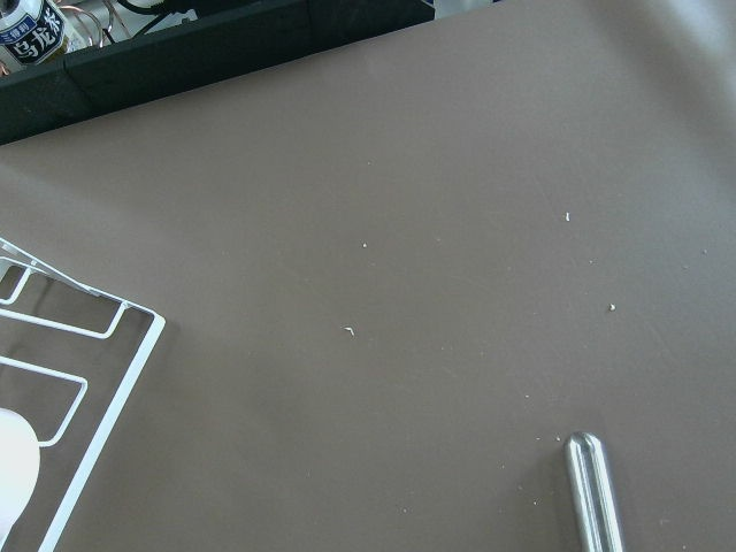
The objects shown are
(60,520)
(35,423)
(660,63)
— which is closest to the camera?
(60,520)

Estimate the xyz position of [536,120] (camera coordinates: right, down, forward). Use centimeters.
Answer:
(12.9, -12.2, 41.2)

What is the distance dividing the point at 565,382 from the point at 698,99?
0.252 meters

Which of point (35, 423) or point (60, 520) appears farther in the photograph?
point (35, 423)

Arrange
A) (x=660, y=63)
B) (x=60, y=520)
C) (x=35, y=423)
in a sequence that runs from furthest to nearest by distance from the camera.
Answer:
(x=660, y=63) → (x=35, y=423) → (x=60, y=520)

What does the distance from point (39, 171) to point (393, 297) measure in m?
0.294

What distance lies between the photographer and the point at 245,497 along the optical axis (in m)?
0.331

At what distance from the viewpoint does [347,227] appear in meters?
0.389

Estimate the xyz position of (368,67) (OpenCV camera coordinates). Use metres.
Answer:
(0.000, -0.172, 0.435)

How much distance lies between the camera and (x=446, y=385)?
1.142 feet

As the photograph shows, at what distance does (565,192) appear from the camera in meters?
0.391

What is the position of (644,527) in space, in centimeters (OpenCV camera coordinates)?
(16.4, 14.7, 31.6)

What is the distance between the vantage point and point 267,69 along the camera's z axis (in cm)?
43.9

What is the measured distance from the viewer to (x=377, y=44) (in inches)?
17.43

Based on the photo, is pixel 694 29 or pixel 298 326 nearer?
pixel 298 326

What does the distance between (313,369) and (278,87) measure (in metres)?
0.231

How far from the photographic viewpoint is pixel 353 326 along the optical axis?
36.4cm

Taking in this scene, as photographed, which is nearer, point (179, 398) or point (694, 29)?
point (179, 398)

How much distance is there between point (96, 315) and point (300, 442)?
16.9 centimetres

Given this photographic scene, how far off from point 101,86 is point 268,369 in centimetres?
25.4

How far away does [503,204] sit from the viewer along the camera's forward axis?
390mm

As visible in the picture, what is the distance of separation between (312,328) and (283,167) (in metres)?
0.129

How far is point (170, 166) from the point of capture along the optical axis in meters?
0.412
